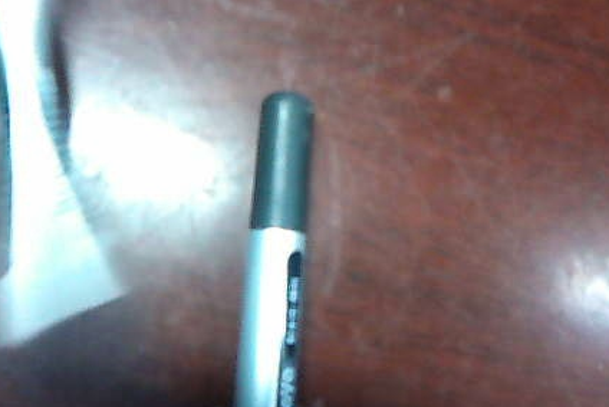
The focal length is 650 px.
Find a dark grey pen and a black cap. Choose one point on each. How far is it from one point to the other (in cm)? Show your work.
Dark grey pen: pixel (272, 298), depth: about 10.6 cm
Black cap: pixel (285, 133), depth: about 11.4 cm
Difference across the image: about 2.8 cm
Depth difference = 11.4 - 10.6 = 0.8 cm
Total distance = sqrt(difference across the image^2 + depth difference^2) = sqrt(2.8^2 + 0.8^2) = 2.9 cm
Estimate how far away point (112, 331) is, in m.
0.111
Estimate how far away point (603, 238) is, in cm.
12.9
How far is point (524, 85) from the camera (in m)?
0.133
